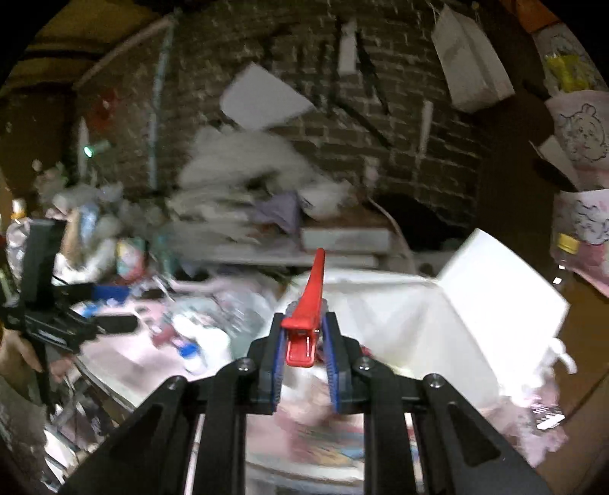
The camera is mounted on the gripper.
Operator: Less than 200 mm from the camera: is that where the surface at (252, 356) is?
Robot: Yes
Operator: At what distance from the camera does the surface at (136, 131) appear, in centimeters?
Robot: 73.4
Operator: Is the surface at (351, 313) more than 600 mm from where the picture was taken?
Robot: No
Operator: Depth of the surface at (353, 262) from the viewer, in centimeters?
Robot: 39.2
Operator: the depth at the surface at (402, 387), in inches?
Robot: 2.8
